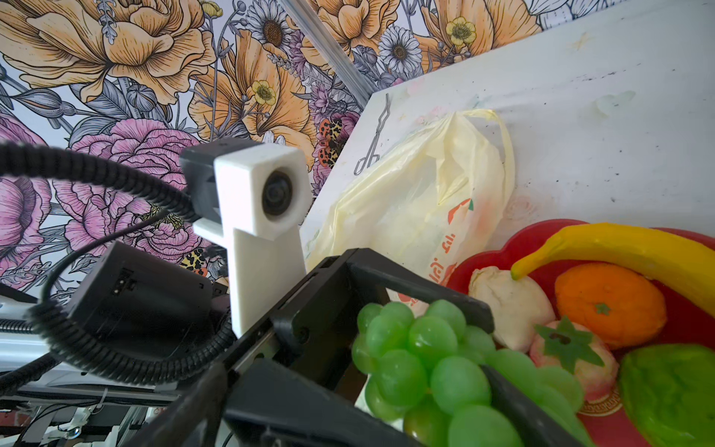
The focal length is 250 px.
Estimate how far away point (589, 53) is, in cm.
36.0
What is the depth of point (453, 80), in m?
0.547
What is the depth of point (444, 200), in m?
0.424
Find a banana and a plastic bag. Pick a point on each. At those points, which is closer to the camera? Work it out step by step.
Banana: at (629, 241), depth ≈ 19.3 cm
Plastic bag: at (423, 208), depth ≈ 44.6 cm
Depths: 19.3 < 44.6
Closer to the camera: banana
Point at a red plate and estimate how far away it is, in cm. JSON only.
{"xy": [604, 429], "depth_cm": 20.7}
